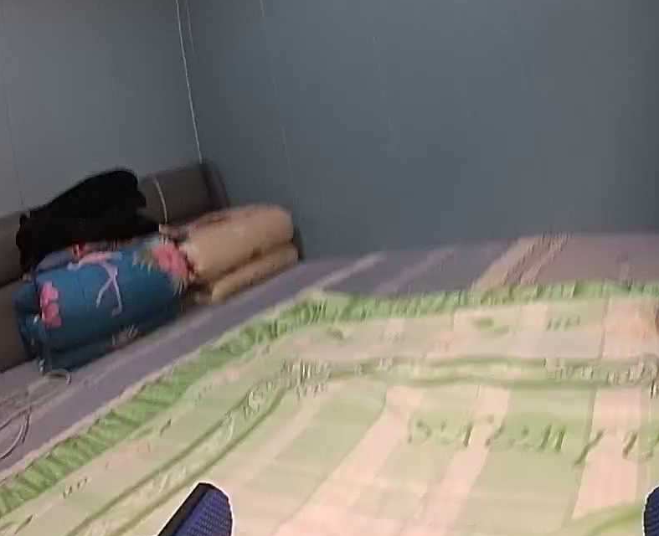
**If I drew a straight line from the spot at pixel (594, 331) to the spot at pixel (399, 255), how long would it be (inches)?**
50 inches

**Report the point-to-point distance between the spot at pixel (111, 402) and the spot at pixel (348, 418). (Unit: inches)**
28 inches

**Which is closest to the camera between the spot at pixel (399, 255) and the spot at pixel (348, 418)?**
the spot at pixel (348, 418)

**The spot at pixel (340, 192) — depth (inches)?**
90 inches

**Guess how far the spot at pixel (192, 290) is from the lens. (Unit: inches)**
81 inches

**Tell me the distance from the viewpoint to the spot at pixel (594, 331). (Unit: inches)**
31 inches

